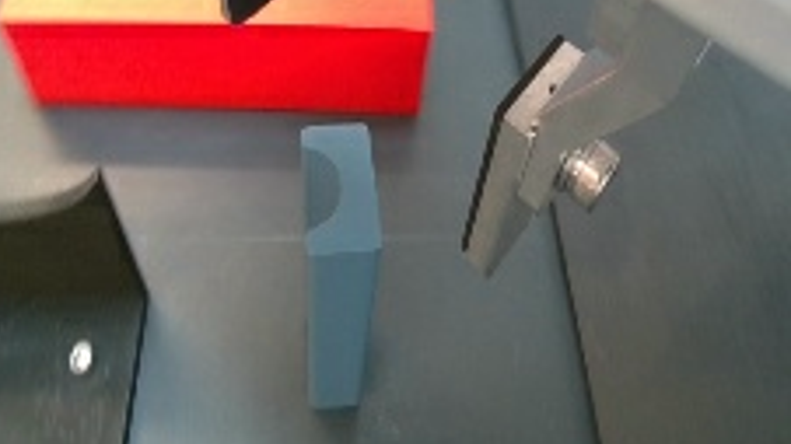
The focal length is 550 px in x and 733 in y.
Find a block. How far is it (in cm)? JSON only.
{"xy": [344, 242], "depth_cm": 16.6}
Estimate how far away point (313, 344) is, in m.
0.20
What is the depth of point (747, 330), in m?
0.20
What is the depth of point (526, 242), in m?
0.29
